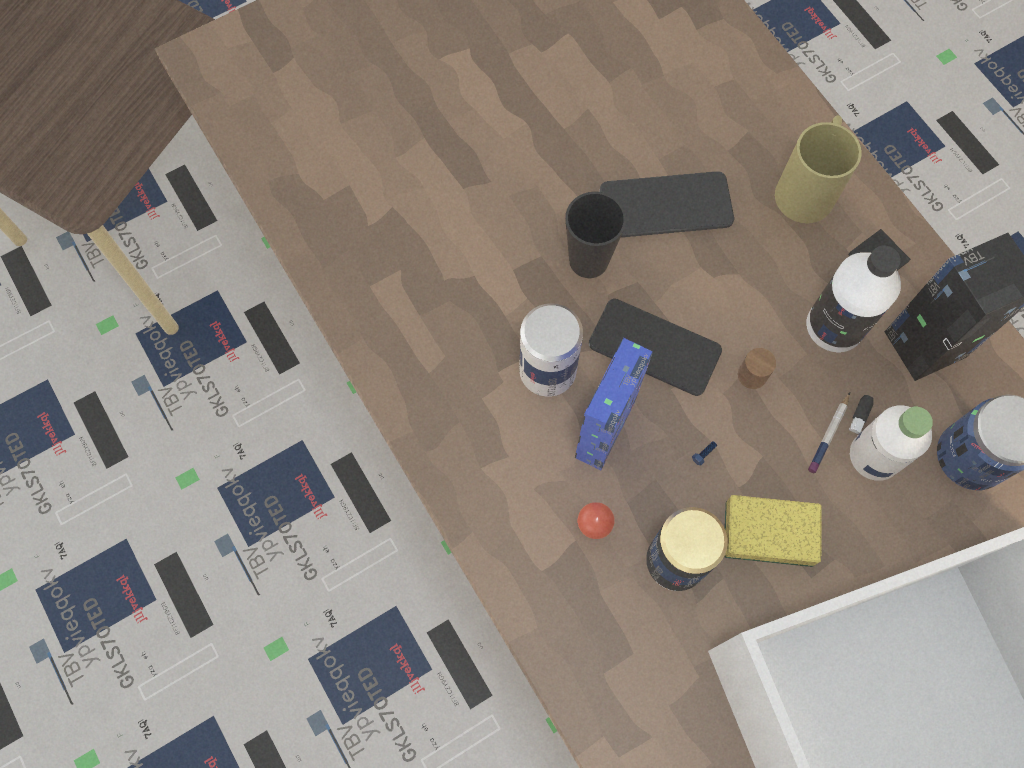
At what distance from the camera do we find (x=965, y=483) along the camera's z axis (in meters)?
1.171

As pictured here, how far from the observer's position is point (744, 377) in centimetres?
121.1

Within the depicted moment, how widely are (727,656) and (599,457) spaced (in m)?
0.245

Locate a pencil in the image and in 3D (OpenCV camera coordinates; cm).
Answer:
(829, 435), at (35.7, 5.8, 119.9)

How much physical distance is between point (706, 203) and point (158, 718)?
1.299m

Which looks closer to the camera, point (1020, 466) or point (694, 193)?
point (1020, 466)

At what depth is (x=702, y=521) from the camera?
1051mm

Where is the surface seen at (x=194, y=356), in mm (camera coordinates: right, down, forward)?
(-621, -54, 2083)

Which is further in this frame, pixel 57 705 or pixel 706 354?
pixel 57 705

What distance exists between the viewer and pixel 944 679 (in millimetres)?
1117

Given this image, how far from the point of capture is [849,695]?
1.111 metres

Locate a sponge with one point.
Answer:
(773,530)

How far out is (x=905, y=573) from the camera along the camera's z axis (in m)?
0.987

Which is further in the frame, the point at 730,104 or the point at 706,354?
the point at 730,104

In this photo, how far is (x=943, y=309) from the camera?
1114mm

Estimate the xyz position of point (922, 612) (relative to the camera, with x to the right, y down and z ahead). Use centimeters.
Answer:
(43.9, 24.4, 114.0)

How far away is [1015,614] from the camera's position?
1.070m

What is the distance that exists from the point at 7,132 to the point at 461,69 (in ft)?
2.711

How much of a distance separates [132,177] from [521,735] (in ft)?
3.731
